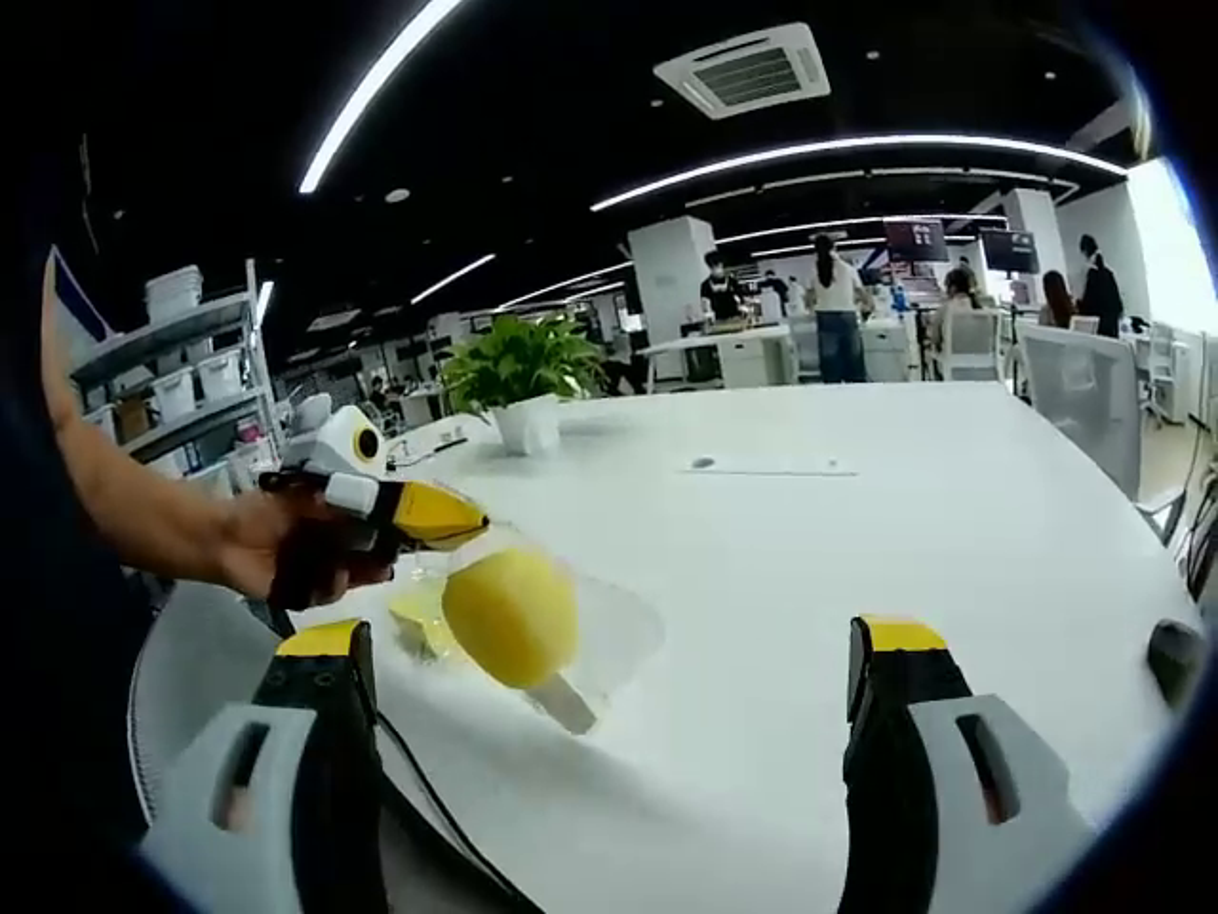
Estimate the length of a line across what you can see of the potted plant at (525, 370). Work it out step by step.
True size ≈ 27.3 cm
Edges: (493, 411), (567, 319)
Apparent size = √((567 - 493)² + (411 - 319)²) = 118 px
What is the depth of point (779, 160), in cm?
336.6
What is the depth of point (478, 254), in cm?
481.2
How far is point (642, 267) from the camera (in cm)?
553.8
